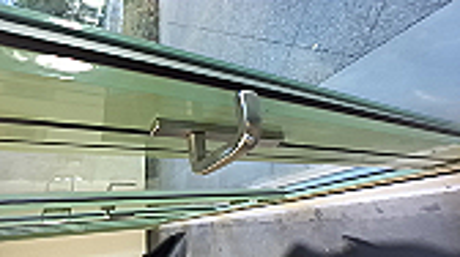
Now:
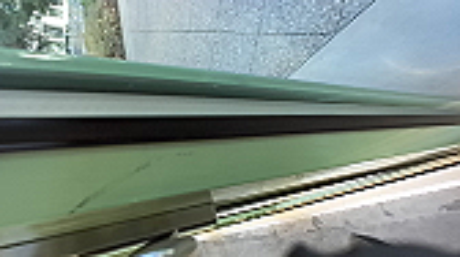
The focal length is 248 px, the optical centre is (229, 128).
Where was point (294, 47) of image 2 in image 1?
[322, 63]
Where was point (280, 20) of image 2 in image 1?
[314, 37]
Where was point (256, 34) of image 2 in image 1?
[290, 46]
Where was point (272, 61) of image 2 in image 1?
[301, 71]
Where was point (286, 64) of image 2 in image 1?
[313, 76]
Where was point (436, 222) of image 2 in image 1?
[417, 220]
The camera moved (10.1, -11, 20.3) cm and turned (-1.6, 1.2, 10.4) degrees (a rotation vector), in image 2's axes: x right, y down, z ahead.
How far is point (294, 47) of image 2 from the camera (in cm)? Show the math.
Match in image 1: (322, 63)
Lens distortion: small
With the camera's turn undone = (322, 63) rotated by (1.6, -1.2, -10.4) degrees = (303, 41)
Shift in x = 303 - 294 = 9 px, too small to triangulate
Estimated depth: about 122.5 cm
